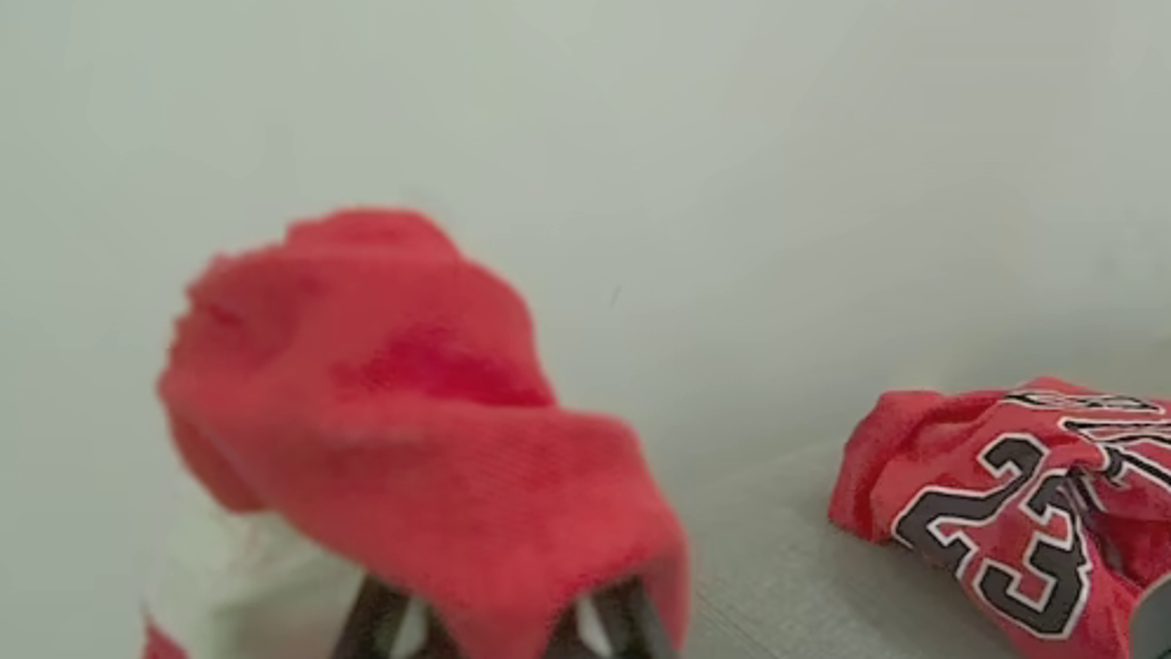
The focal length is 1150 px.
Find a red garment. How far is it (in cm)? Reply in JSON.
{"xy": [1061, 488], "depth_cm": 48.4}
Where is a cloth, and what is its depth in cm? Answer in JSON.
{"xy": [382, 446], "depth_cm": 8.8}
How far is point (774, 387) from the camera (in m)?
1.016
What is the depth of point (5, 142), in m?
0.566
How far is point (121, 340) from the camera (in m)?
0.650
